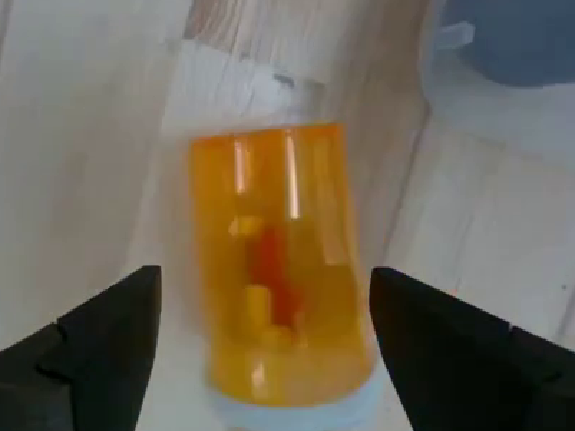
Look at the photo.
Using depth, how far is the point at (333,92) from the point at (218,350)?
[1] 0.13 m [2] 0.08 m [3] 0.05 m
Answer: [2]
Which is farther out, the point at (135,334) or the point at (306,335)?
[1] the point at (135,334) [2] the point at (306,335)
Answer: [2]
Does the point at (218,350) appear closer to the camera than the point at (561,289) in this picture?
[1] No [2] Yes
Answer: [2]
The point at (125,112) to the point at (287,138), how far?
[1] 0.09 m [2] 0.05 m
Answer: [2]
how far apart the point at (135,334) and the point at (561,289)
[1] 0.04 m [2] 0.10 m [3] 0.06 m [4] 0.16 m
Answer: [4]
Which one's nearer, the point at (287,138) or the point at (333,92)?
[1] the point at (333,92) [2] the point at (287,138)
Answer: [2]
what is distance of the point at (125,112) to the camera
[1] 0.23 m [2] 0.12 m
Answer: [2]
